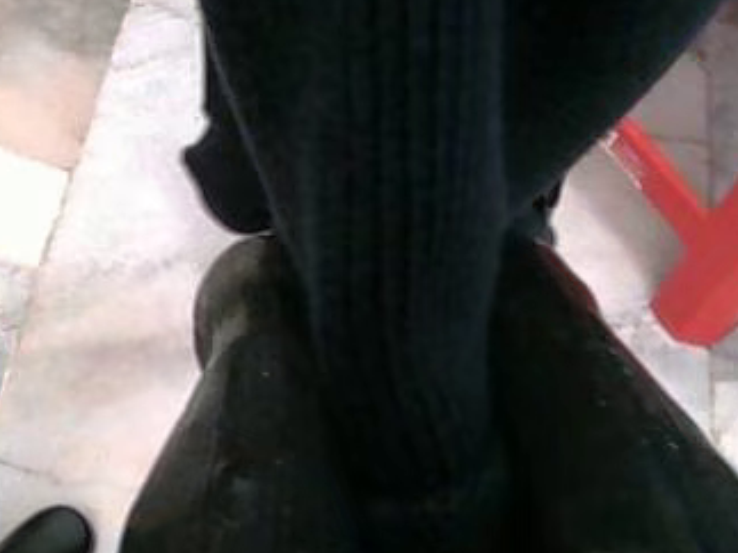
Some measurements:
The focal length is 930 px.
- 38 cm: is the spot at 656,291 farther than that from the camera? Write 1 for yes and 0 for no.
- 1
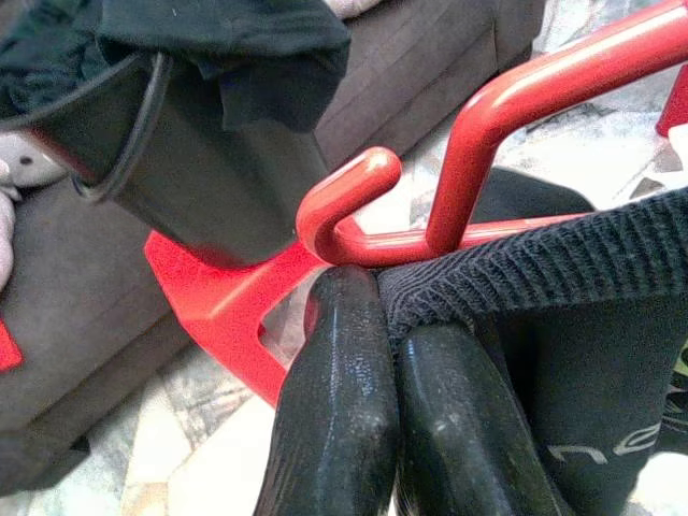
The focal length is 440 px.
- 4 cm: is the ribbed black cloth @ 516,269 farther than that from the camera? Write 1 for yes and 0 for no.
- 1
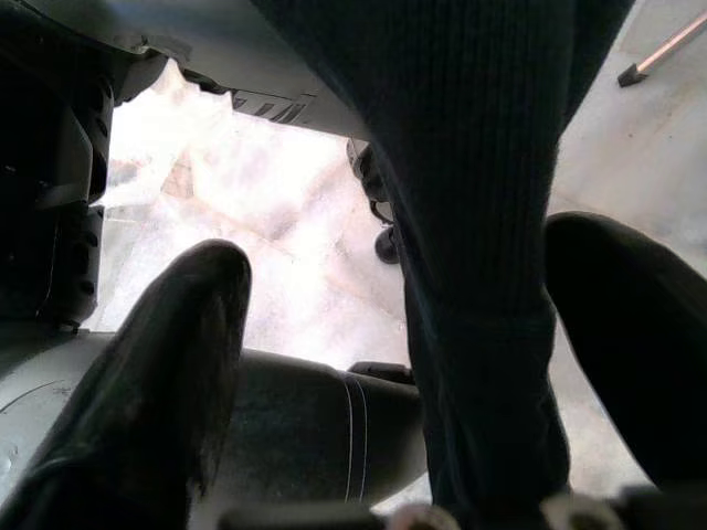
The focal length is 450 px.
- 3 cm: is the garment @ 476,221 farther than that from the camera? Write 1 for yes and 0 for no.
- 1
